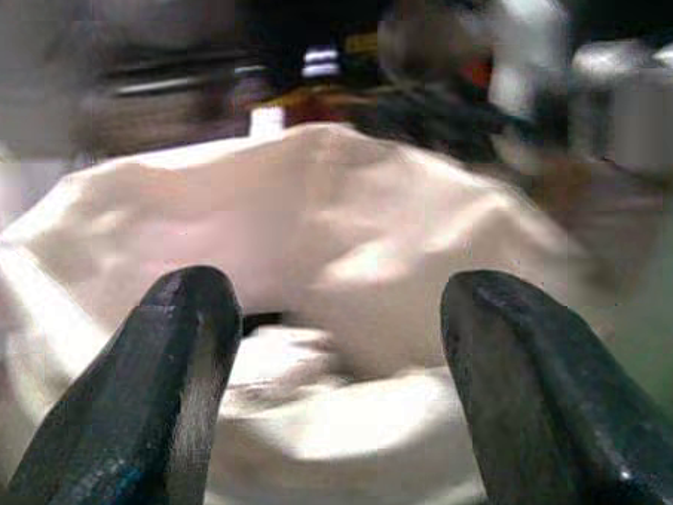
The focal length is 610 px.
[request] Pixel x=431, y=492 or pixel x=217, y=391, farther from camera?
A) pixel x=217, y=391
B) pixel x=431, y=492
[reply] B
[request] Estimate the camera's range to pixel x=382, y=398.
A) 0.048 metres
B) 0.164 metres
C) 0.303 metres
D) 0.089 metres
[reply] C
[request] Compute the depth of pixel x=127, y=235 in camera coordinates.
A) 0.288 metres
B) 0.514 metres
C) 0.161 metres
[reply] B
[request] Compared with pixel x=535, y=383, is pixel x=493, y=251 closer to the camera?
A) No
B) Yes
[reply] A
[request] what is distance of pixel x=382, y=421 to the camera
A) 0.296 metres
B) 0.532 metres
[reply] A
